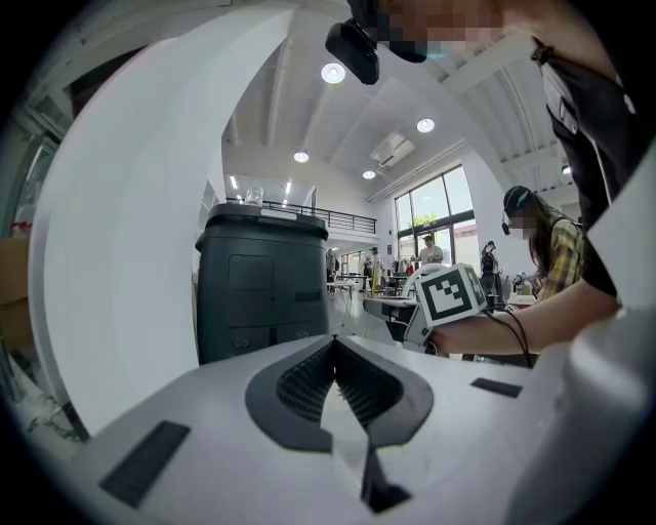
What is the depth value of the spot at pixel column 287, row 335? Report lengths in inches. That's 22.2 inches.
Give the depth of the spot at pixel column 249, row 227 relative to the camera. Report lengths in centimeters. It's roughly 52.6 centimeters from the lens.
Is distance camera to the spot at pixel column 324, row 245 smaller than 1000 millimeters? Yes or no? Yes.
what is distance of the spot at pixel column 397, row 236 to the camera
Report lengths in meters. About 5.974 meters from the camera.
